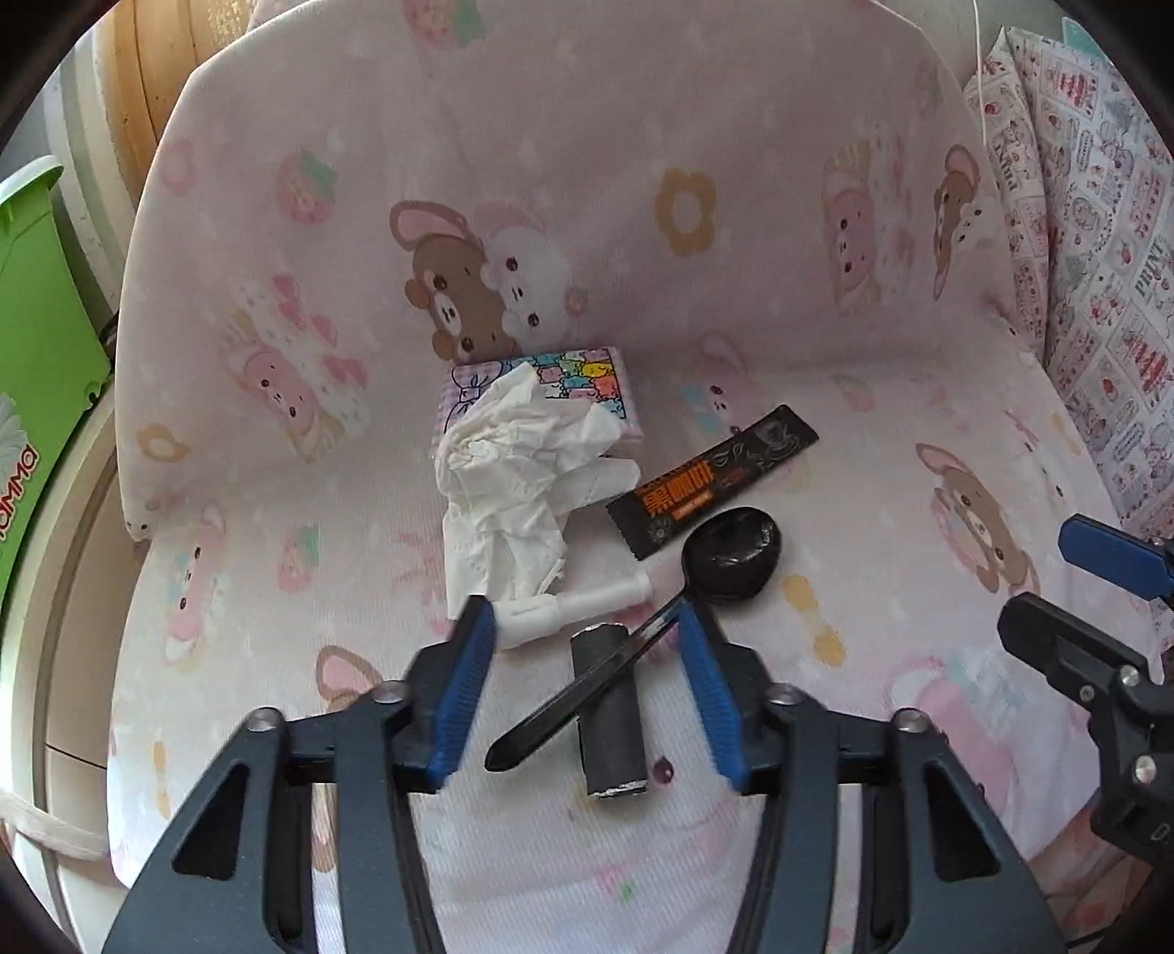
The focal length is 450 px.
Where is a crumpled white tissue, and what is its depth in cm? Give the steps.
Position in the image: (513, 478)
Edges: (445, 576), (588, 399)
Size in pixels = √((588 - 445)² + (576 - 399)²) = 228 px
Real size ≈ 7.5 cm
Distance from the camera = focal length · real size / size in pixels = 450 · 7.5 / 228 = 14.8 cm
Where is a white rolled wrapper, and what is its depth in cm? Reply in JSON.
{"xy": [579, 605], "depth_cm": 13.4}
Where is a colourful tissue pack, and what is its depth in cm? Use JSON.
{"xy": [579, 382], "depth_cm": 16.3}
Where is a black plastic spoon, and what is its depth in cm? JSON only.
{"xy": [651, 629], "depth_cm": 12.4}
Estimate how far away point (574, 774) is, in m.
0.109
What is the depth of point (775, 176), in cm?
12.7
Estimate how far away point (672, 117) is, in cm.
11.1
